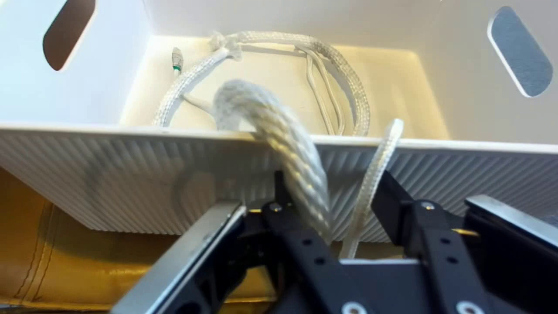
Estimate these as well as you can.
dist the point at x=314, y=240 to the point at x=463, y=269? [m] Number only. 0.039
Is the point at x=231, y=189 further away from the camera than the point at x=98, y=292? True or false? false
how far is the point at x=231, y=189 from the point at x=98, y=292 in real life
[m] Number only. 0.160
How much more distant from the viewpoint is the point at x=103, y=151 than the point at x=314, y=240? [m] Number only. 0.062
